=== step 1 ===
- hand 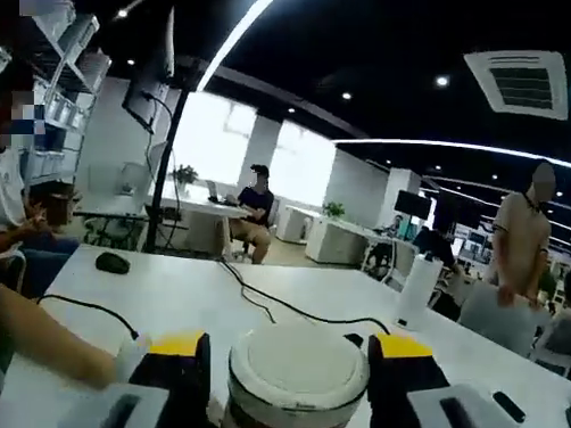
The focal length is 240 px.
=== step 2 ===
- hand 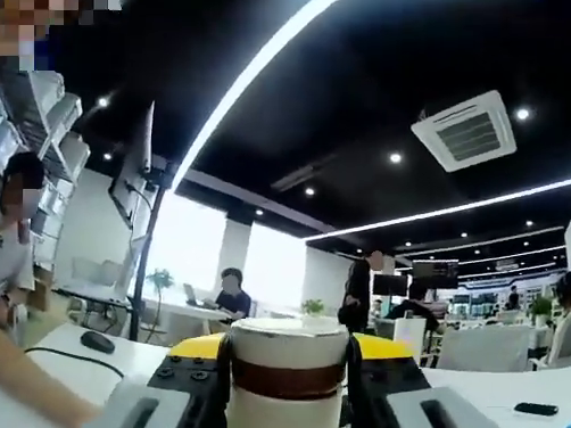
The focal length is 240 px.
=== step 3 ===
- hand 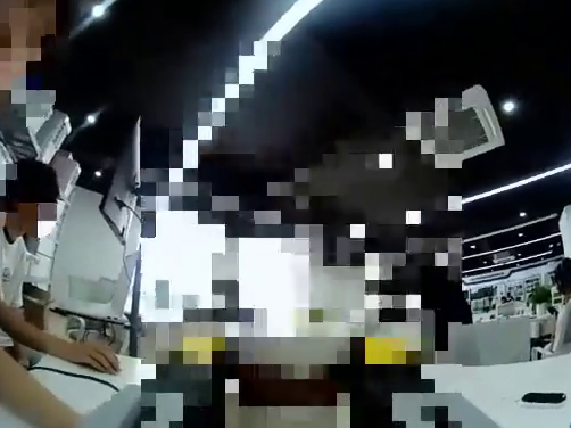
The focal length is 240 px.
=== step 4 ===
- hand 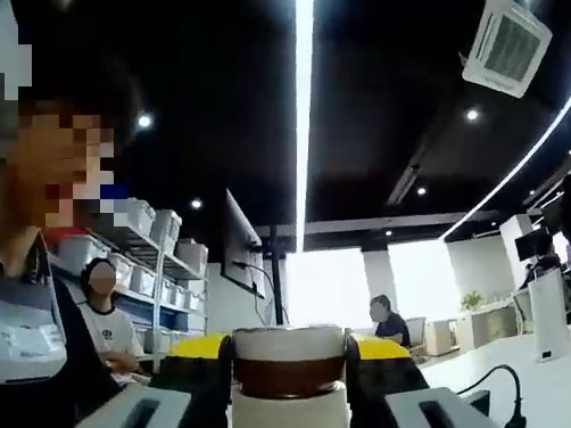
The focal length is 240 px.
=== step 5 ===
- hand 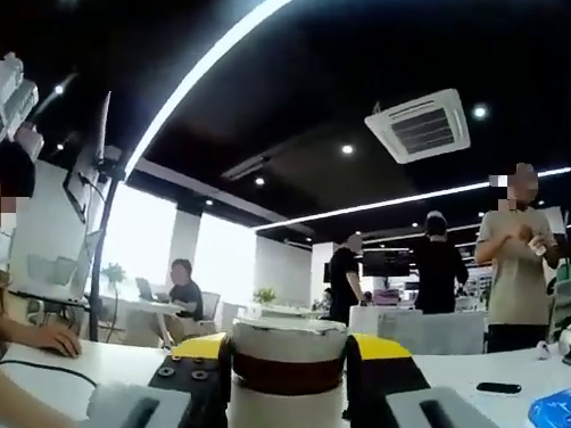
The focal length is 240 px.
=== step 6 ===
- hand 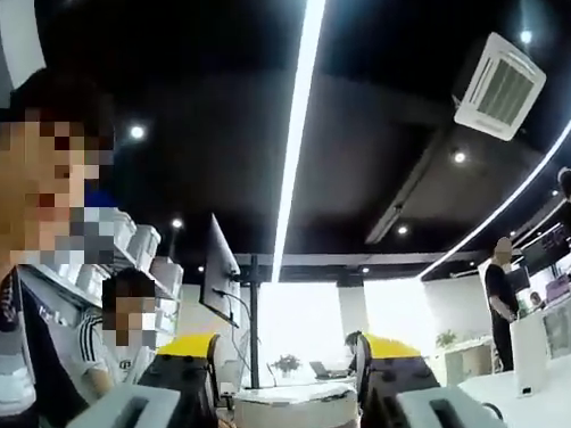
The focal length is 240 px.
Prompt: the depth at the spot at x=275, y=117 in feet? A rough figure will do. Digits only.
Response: 7

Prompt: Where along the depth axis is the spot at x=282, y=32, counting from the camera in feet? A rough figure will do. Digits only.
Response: 5

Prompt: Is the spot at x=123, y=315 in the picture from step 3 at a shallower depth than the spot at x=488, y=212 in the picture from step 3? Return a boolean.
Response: true

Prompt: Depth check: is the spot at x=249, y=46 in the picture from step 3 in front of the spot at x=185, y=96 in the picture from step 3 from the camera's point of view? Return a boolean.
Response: true

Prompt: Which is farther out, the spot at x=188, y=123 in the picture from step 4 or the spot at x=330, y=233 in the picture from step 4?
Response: spot at x=330, y=233 in the picture from step 4

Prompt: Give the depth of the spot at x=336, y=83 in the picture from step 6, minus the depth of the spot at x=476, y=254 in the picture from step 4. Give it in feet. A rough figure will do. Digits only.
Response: -8

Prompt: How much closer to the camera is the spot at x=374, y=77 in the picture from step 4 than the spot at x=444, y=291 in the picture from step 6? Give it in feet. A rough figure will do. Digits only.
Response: 8

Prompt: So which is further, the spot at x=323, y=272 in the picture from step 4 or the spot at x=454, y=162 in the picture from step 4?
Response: spot at x=323, y=272 in the picture from step 4

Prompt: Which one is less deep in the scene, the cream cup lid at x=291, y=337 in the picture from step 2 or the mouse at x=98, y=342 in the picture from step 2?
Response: cream cup lid

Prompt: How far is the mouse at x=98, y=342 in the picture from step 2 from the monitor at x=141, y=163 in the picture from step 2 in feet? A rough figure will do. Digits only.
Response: 2

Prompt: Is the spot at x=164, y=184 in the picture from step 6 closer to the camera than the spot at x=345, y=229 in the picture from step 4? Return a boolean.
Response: true

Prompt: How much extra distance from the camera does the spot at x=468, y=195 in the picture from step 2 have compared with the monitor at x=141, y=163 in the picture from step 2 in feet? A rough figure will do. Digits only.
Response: 7

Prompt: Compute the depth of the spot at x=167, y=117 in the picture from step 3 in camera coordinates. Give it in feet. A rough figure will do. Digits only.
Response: 8

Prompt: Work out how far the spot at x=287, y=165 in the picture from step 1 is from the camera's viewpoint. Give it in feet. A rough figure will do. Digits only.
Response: 17

